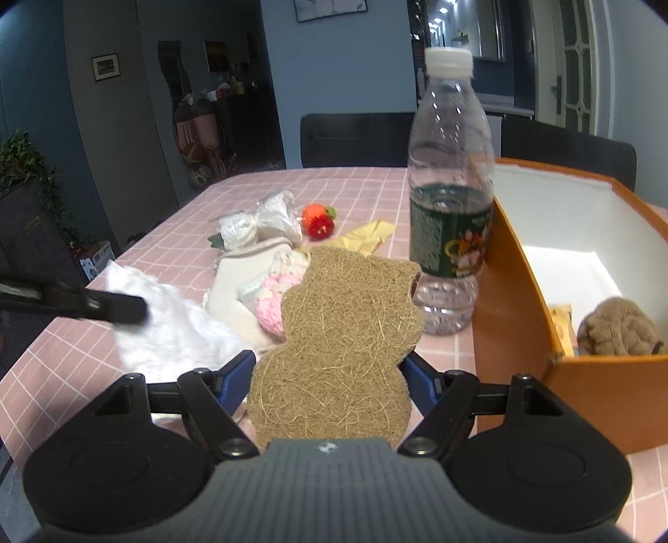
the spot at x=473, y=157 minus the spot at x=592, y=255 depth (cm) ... -14
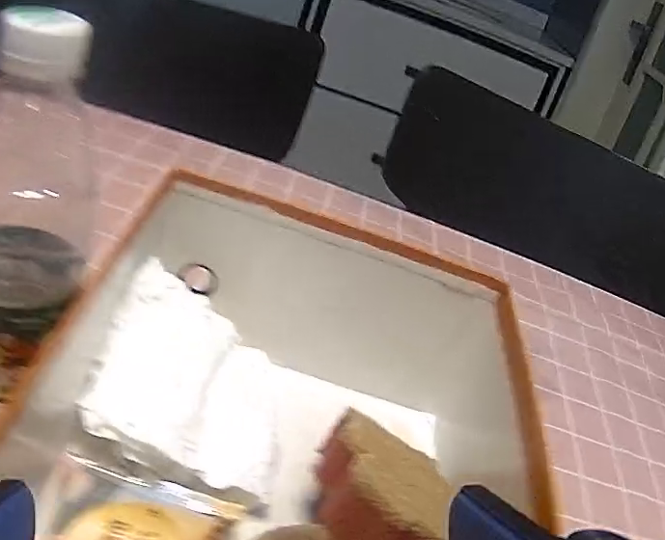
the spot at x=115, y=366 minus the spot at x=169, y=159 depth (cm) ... -32
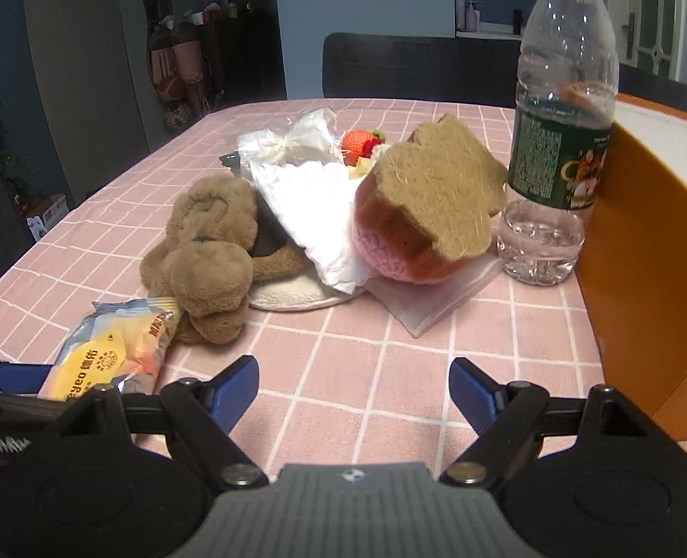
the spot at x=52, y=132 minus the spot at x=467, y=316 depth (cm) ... 139
